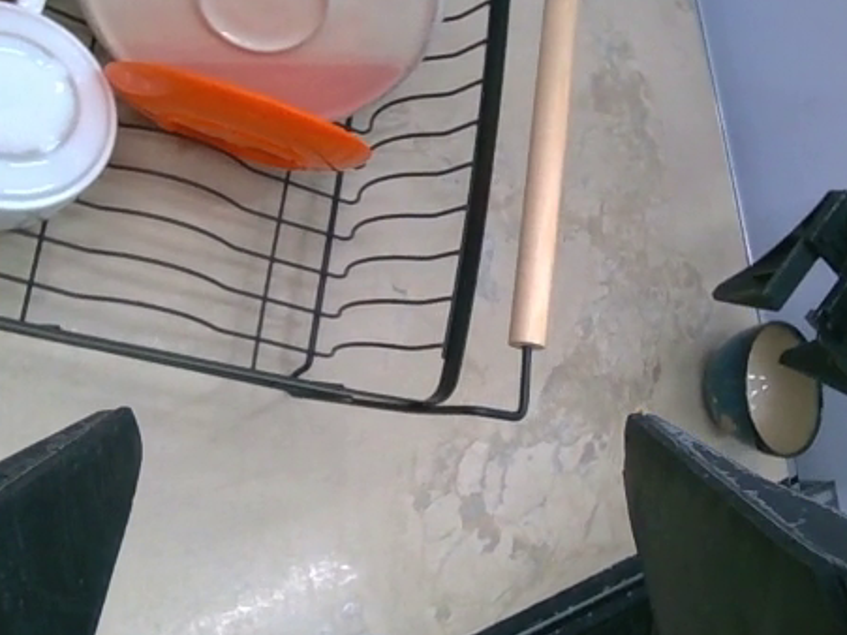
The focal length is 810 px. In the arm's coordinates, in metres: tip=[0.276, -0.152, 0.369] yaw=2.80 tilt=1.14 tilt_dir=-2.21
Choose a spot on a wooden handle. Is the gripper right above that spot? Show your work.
Wooden handle: at (554, 81)
Spot straight below the gripper: (36, 449)
Error right in the picture ≈ 0.196 m
Error up in the picture ≈ 0.188 m
Picture right, in the arm's axes = (cos(yaw), sin(yaw)) = (cos(2.80), sin(2.80)) = (-0.942, 0.335)
Picture up, in the arm's axes = (-sin(yaw), cos(yaw)) = (-0.335, -0.942)
Move = error right · picture right + error up · picture up = 0.196 · (-0.942, 0.335) + 0.188 · (-0.335, -0.942) = (-0.248, -0.111) m
New position = tip + move = (0.276, -0.152) + (-0.248, -0.111) = (0.028, -0.263) m
Length of the move = √((-0.248)² + (-0.111)²) = 0.272 m
Lined up (within 0.02 m)? 0.272 ≥ 0.02, so no
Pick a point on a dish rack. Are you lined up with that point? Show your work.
Dish rack: at (233, 269)
Spot straight below the gripper: (36, 449)
Error right in the picture ≈ 0.105 m
Error up in the picture ≈ 0.115 m
Picture right, in the arm's axes = (cos(yaw), sin(yaw)) = (cos(2.80), sin(2.80)) = (-0.942, 0.335)
Picture up, in the arm's axes = (-sin(yaw), cos(yaw)) = (-0.335, -0.942)
Move = error right · picture right + error up · picture up = 0.105 · (-0.942, 0.335) + 0.115 · (-0.335, -0.942) = (-0.137, -0.073) m
New position = tip + move = (0.276, -0.152) + (-0.137, -0.073) = (0.139, -0.225) m
Length of the move = √((-0.137)² + (-0.073)²) = 0.155 m
Lined up (within 0.02 m)? 0.155 ≥ 0.02, so no
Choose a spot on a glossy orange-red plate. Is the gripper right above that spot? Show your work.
Glossy orange-red plate: at (200, 108)
Spot straight below the gripper: (36, 449)
Error right in the picture ≈ 0.041 m
Error up in the picture ≈ 0.166 m
Picture right, in the arm's axes = (cos(yaw), sin(yaw)) = (cos(2.80), sin(2.80)) = (-0.942, 0.335)
Picture up, in the arm's axes = (-sin(yaw), cos(yaw)) = (-0.335, -0.942)
Move = error right · picture right + error up · picture up = 0.041 · (-0.942, 0.335) + 0.166 · (-0.335, -0.942) = (-0.094, -0.143) m
New position = tip + move = (0.276, -0.152) + (-0.094, -0.143) = (0.182, -0.295) m
Length of the move = √((-0.094)² + (-0.143)²) = 0.171 m
Lined up (within 0.02 m)? 0.171 ≥ 0.02, so no
